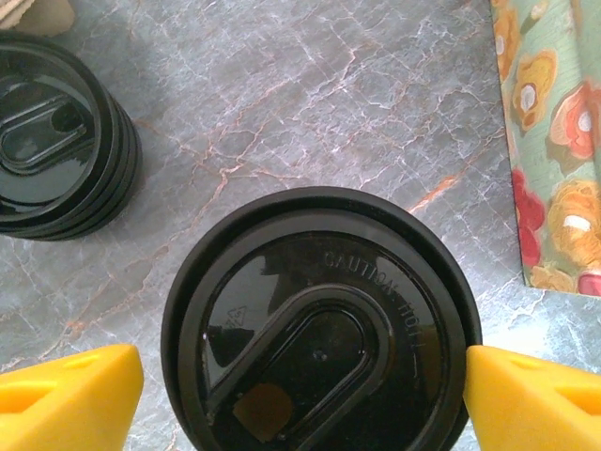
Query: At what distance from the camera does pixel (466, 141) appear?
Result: About 217mm from the camera.
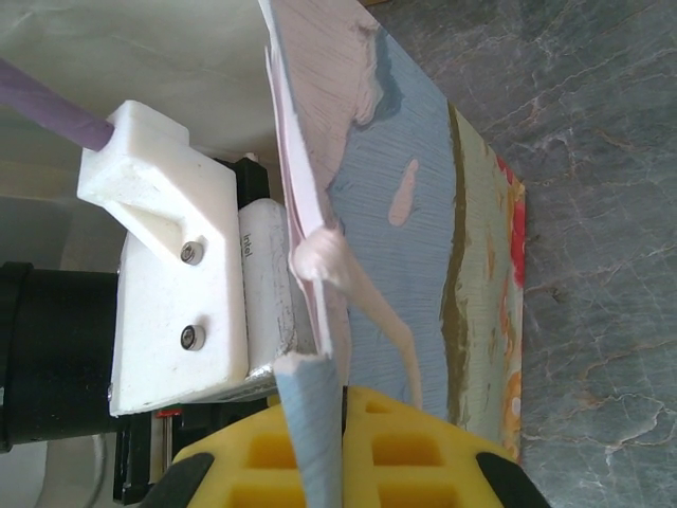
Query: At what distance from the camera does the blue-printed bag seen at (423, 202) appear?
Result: About 135mm from the camera.
